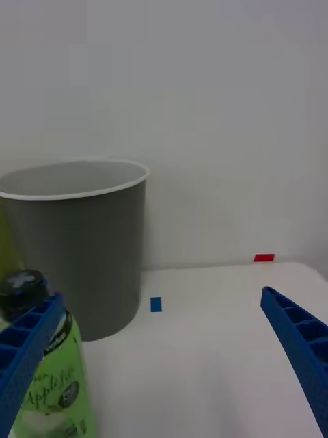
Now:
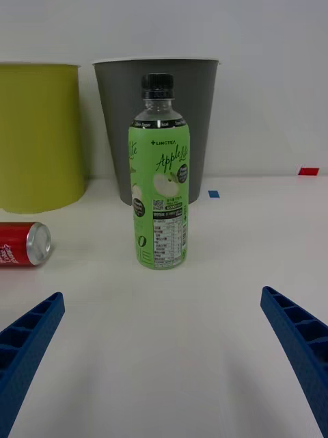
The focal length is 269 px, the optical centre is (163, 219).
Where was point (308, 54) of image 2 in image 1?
[253, 148]
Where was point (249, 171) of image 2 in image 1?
[200, 262]
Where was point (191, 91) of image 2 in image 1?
[110, 221]
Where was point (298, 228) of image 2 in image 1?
[245, 372]
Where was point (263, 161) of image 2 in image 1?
[215, 251]
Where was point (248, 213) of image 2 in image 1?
[190, 344]
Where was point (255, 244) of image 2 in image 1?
[190, 414]
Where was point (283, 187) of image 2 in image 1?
[235, 286]
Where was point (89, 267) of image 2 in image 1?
out of view
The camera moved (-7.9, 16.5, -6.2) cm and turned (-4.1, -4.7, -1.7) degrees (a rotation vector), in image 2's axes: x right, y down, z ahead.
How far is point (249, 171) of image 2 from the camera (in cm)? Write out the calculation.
Match in image 1: (200, 262)
Lens distortion: small
With the camera's turn undone = (200, 262) rotated by (4.1, 4.7, 1.7) degrees = (221, 244)
Shift in y = 244 - 171 = 73 px
Pixels from centre = 244 - 219 = 25 px
Depth = (focal length * move down - pixels from centre * move ahead) / shift = (269 * 16.5 - 25 * (-6.2)) / 73 = (4438.5 - (-155)) / 73 = 4593.5 / 73 = 62.9 cm
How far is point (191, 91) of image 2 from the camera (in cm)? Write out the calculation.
Match in image 1: (110, 221)
Lens distortion: small
With the camera's turn undone = (110, 221) rotated by (4.1, 4.7, 1.7) degrees = (133, 201)
Shift in y = 201 - 91 = 110 px
Pixels from centre = 201 - 219 = -18 px
Depth = (focal length * move down - pixels from centre * move ahead) / shift = (269 * 16.5 - (-18) * (-6.2)) / 110 = (4438.5 - 111.6) / 110 = 4326.9 / 110 = 39.3 cm
